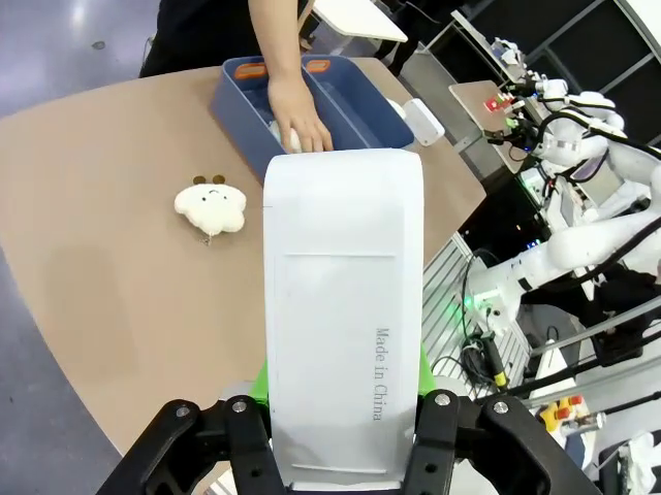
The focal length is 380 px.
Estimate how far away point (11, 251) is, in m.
0.34
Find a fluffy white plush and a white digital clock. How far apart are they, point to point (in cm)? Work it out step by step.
Fluffy white plush: pixel (209, 204), depth: about 49.1 cm
White digital clock: pixel (343, 299), depth: about 10.0 cm
Gap across the image: about 18.6 cm
Depth gap = 49.1 - 10.0 = 39.1 cm
Total distance = sqrt(gap across the image^2 + depth gap^2) = sqrt(18.6^2 + 39.1^2) = 43.3 cm
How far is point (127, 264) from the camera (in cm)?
43.2
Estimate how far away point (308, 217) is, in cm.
10.1
